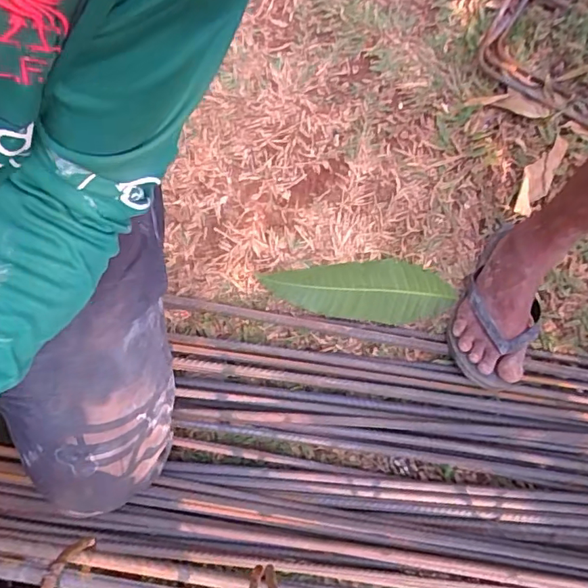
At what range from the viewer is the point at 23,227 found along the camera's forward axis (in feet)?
1.02

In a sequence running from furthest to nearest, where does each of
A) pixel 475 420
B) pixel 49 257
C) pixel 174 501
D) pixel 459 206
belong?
1. pixel 459 206
2. pixel 475 420
3. pixel 174 501
4. pixel 49 257

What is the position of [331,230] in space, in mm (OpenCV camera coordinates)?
(57, -97, 775)

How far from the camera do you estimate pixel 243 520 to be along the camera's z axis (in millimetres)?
631

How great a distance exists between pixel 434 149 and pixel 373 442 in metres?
0.46

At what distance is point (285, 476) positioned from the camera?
2.170 ft

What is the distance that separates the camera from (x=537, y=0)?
2.801ft

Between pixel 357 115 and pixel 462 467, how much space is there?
0.56 metres

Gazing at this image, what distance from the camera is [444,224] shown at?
2.587ft

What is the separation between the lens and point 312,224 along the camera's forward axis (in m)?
0.78

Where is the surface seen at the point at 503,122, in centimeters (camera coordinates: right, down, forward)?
(32.6, -26.8, 81.1)

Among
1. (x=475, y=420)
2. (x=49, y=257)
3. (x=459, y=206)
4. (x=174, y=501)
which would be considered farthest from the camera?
(x=459, y=206)

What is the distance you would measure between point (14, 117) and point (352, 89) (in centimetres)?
66.6

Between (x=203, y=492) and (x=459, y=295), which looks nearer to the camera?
(x=203, y=492)

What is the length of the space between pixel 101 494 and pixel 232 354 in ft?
0.86

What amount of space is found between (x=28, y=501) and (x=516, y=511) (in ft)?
2.12

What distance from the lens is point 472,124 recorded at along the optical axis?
2.674 ft

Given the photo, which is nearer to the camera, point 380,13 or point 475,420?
point 475,420

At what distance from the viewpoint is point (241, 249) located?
0.77m

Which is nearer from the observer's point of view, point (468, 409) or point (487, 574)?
point (487, 574)

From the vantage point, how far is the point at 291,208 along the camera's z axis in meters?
0.79

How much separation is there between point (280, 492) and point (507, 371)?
0.34 metres

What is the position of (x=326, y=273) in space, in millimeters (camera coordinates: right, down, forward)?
(47, -30, 755)
